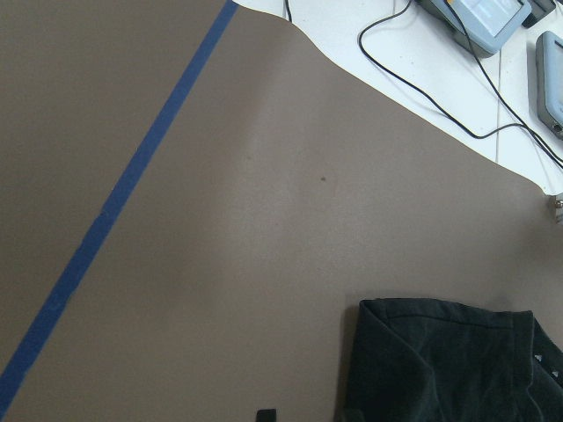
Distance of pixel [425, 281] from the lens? Estimated at 12.4 inches.
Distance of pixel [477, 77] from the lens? Estimated at 25.2 inches.
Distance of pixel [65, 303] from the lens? Estimated at 8.3 inches.
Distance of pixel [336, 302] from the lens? Estimated at 10.9 inches.
